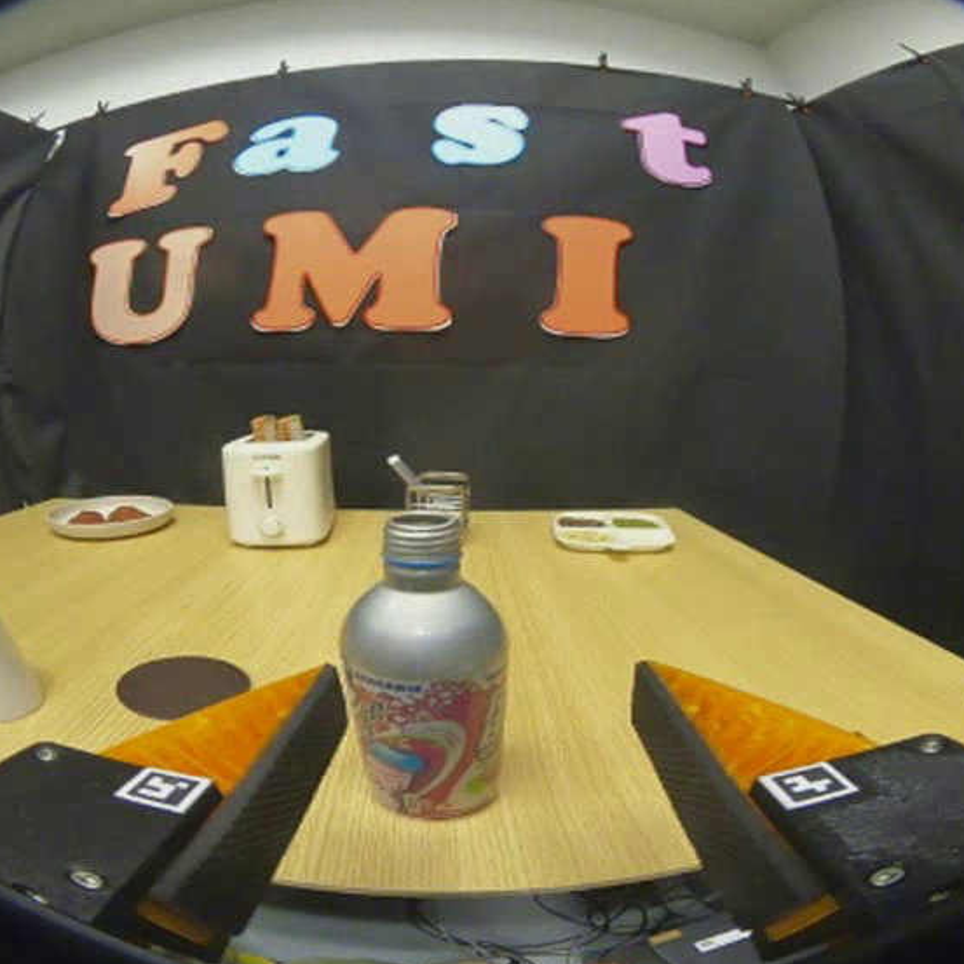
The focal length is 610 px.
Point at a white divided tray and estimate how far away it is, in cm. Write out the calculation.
Pixel: (614, 530)
Endpoints: (551, 532), (673, 532)
Span in pixels = 673 − 551 = 122 px
Real span ≈ 14.9 cm
Depth = focal length × real span ÷ span in pixels = 610 × 14.9 ÷ 122 = 74.5 cm
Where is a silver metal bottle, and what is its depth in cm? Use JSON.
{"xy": [424, 668], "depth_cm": 15.8}
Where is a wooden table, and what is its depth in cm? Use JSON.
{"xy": [668, 630], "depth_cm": 41.1}
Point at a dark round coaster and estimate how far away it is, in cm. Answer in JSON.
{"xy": [182, 685], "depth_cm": 28.8}
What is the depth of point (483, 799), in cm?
19.0
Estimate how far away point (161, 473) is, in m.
1.042
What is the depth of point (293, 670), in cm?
33.2
